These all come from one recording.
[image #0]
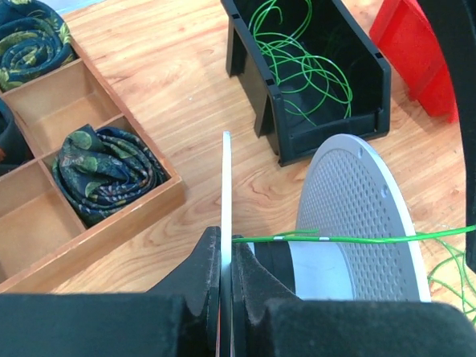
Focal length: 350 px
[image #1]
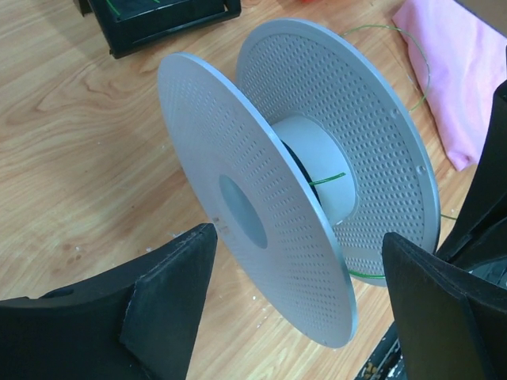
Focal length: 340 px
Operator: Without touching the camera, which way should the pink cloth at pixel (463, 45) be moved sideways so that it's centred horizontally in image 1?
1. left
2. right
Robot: 1.
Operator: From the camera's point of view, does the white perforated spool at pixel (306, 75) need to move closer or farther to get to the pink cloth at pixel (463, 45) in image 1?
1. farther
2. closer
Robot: 1.
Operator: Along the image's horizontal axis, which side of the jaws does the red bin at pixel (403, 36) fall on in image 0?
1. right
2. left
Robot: 1.
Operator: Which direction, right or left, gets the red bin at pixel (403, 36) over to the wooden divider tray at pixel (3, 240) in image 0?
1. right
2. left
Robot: 2.
